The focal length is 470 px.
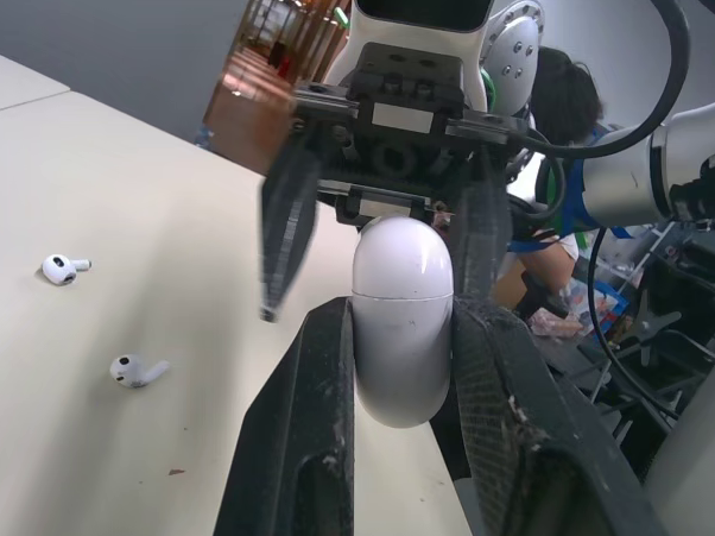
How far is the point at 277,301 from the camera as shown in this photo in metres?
0.12

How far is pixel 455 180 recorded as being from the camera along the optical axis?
157mm

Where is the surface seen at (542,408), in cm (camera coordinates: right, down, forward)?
(2.4, 1.9, 6.1)

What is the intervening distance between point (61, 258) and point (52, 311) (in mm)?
40

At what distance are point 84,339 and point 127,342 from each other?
0.02 metres

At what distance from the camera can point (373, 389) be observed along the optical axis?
90 mm

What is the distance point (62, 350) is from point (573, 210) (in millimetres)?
328

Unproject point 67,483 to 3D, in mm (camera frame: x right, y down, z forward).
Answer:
(-111, 83, 178)

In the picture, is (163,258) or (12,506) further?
(163,258)

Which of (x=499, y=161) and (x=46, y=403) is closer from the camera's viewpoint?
(x=499, y=161)

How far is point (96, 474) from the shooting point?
0.19 metres

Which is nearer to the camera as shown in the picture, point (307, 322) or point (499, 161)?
point (307, 322)

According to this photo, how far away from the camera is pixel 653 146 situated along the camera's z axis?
0.941 feet

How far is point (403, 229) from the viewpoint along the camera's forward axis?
0.305 ft

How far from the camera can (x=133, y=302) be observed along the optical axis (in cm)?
28.5

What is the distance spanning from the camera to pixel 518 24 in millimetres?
224

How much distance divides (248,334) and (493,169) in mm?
214

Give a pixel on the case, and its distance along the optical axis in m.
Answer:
(398, 321), 0.087 m
